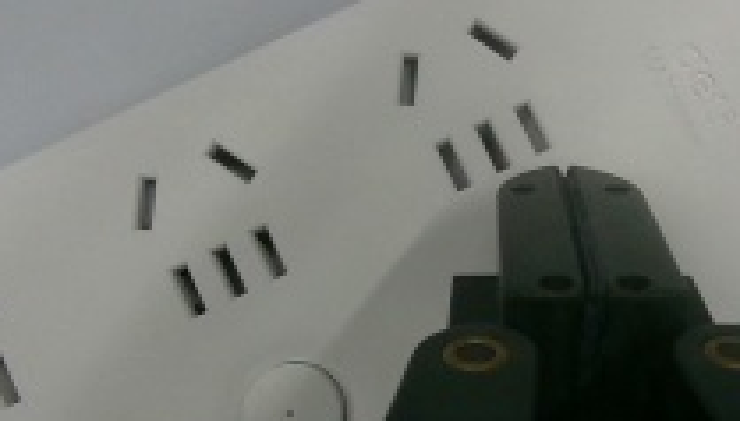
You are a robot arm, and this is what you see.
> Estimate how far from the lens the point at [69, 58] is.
Around 16.0 cm
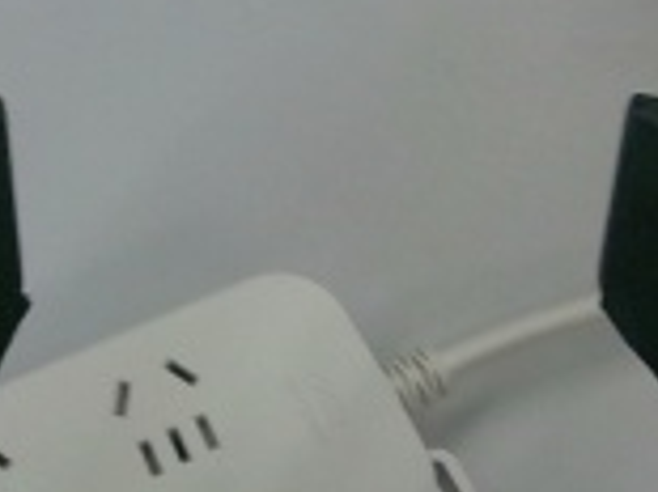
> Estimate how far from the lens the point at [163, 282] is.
Around 24.2 cm
